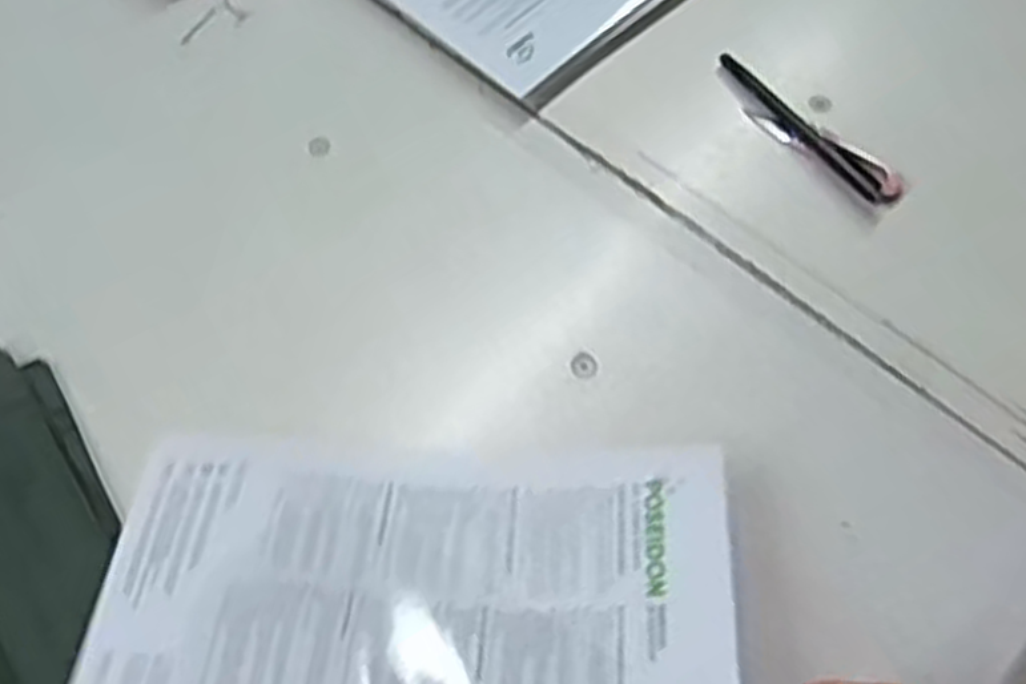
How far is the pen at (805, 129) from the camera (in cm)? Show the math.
Edge pixels: (719, 62), (879, 194)
Physical span across the line of sight ≈ 12.7 cm
Span in the image = √((879 - 719)² + (194 - 62)²) = 207 px
Focal length ≈ 1050 px
Depth = focal length × physical span / span in the image = 1050 × 12.7 / 207 = 64.4 cm
